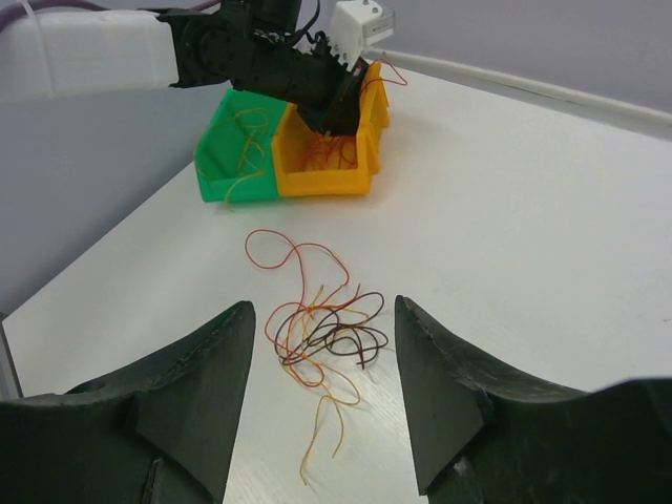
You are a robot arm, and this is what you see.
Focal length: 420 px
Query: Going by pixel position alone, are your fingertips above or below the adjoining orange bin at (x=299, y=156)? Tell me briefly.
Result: In the picture, the fingertips are below the adjoining orange bin at (x=299, y=156).
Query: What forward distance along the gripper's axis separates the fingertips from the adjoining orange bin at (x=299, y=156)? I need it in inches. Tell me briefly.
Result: Something like 14.4 inches.
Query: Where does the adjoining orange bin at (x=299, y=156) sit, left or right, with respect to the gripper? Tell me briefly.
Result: Going by the photo, left.
